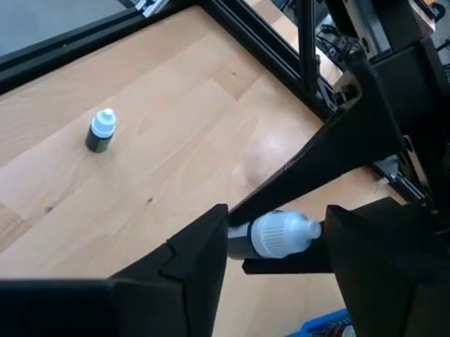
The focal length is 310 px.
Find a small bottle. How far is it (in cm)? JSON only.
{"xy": [101, 129], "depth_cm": 24.4}
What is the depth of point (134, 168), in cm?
27.9
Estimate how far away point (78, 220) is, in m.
0.234
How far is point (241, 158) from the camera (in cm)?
35.8
